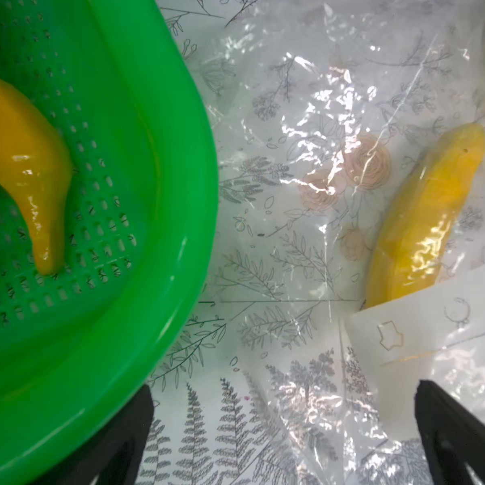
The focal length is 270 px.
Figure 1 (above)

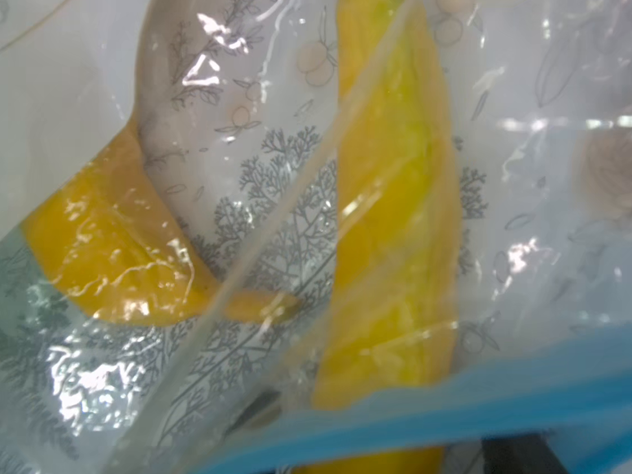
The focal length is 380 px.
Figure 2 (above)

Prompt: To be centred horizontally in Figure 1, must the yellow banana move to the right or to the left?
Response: Left.

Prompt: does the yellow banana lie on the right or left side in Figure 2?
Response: Left.

